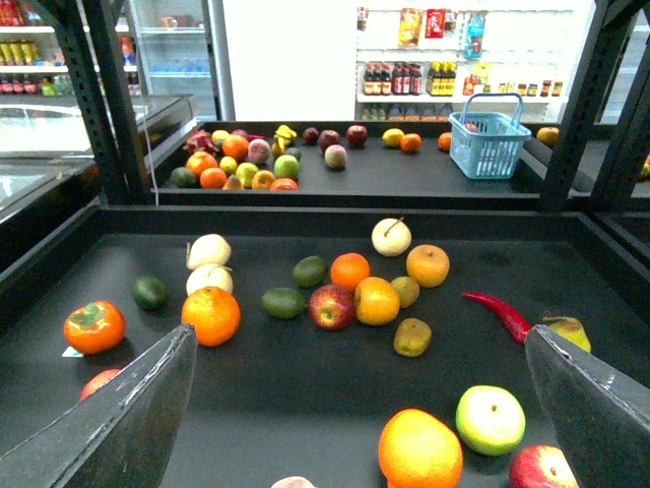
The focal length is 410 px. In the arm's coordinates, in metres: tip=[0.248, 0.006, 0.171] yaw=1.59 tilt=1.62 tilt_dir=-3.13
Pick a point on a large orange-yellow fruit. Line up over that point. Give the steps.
Large orange-yellow fruit: pixel (418, 447)
Where the gripper would land: below the image
Error right in the image ~ 0.086 m
Error up in the image ~ 0.213 m
Image right, in the arm's axes = (cos(yaw), sin(yaw)) = (cos(1.59), sin(1.59)) = (-0.019, 1.000)
Image up, in the arm's axes = (-sin(yaw), cos(yaw)) = (-1.000, -0.019)
Move = error right * image right + error up * image up = 0.086 * (-0.019, 1.000) + 0.213 * (-1.000, -0.019) = (-0.215, 0.082) m
New position = tip + move = (0.248, 0.006) + (-0.215, 0.082) = (0.033, 0.088) m
Length of the move = sqrt((-0.215)**2 + 0.082**2) = 0.230 m
Lined up to begin with (within 0.02 m)? 0.230 >= 0.02, so no
